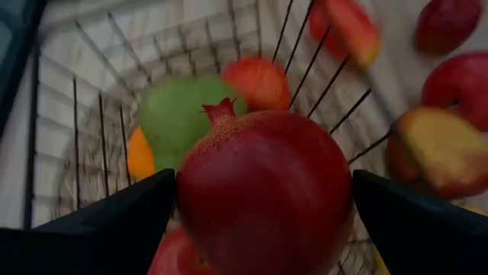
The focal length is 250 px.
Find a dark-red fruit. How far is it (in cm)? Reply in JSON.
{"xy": [263, 191], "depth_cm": 8.3}
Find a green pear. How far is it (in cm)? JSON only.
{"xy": [171, 114], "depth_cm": 17.1}
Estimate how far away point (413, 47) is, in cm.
31.6
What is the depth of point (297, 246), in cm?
8.4
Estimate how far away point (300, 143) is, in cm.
8.9
